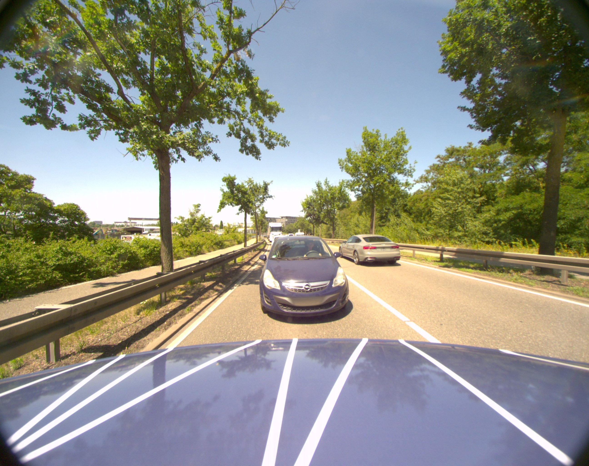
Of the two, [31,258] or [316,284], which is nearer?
[316,284]

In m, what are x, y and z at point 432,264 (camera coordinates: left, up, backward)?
(-6.13, -1.29, -9.26)

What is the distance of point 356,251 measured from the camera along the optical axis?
946 centimetres

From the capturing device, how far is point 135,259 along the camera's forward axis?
28.7ft

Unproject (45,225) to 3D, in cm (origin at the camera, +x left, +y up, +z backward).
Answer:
(1186, 48, -981)

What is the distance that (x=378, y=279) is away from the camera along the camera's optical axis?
23.3 ft

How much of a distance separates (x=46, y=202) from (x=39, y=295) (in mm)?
8875

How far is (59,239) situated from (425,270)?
17.6m

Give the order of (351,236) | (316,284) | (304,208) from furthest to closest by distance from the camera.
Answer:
(351,236) → (304,208) → (316,284)

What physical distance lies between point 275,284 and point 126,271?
25.8 ft

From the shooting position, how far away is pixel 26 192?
32.5 ft

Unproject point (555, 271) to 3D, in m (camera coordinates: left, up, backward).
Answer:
(-6.13, -0.86, -4.87)

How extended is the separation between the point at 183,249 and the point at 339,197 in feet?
68.0

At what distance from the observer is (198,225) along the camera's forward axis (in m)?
22.4

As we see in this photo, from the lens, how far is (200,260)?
12.7 m

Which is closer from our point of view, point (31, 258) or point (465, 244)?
point (31, 258)

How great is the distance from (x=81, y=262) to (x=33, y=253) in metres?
1.07

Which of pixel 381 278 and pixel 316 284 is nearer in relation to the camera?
pixel 316 284

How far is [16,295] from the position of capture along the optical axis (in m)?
4.74

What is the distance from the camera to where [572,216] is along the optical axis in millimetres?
10589

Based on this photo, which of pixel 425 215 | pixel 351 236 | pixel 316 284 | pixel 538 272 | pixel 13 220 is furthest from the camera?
pixel 351 236

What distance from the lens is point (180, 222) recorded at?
22.0 m

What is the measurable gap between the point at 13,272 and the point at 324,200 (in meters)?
26.3
